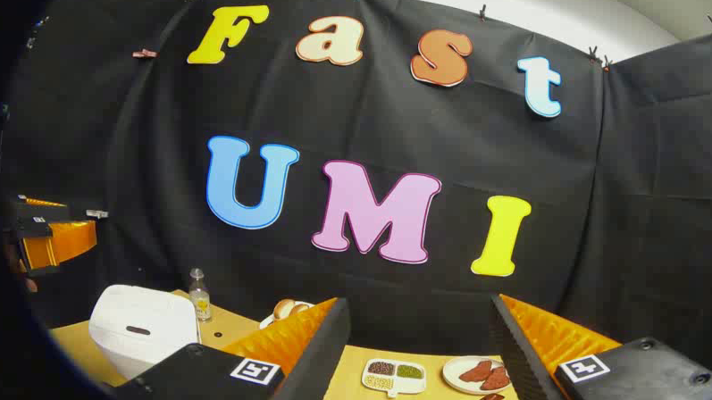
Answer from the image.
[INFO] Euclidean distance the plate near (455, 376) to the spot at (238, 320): 659mm
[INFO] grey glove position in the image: not visible
